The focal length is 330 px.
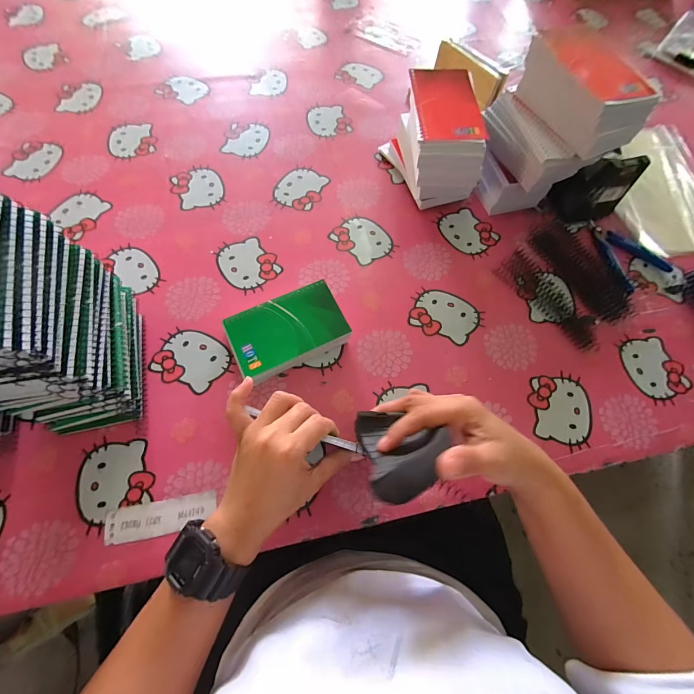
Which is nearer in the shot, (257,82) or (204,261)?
(204,261)

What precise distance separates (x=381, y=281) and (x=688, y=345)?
40.6 centimetres

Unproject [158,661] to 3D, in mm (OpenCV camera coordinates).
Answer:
(-133, 223, 233)

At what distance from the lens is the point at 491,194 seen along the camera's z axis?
48.0 centimetres

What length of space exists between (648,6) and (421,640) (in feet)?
4.274

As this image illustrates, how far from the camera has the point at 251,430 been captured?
10.88 inches

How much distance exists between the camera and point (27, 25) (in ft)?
2.091

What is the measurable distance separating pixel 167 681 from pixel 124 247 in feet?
1.528

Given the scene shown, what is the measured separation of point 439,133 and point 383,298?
0.677ft

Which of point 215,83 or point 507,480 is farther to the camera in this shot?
point 215,83

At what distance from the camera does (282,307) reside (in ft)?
1.275

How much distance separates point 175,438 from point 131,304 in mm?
166

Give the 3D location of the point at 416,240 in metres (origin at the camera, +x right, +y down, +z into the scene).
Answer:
(0.101, -0.155, 0.476)

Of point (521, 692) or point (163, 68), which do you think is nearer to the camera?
point (521, 692)

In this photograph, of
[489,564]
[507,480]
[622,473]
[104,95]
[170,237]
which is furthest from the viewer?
[622,473]

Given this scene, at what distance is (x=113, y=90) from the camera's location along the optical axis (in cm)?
57.6

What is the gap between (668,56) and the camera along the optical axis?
0.667 metres

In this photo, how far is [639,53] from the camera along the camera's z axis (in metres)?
0.693

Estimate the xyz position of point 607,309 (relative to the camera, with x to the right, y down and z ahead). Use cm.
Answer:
(34.3, -4.9, 43.4)

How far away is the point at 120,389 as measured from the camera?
32.6cm

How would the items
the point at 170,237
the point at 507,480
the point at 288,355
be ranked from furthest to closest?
the point at 170,237 > the point at 288,355 > the point at 507,480

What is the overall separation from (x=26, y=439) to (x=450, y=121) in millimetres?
600

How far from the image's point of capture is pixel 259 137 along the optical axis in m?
0.544
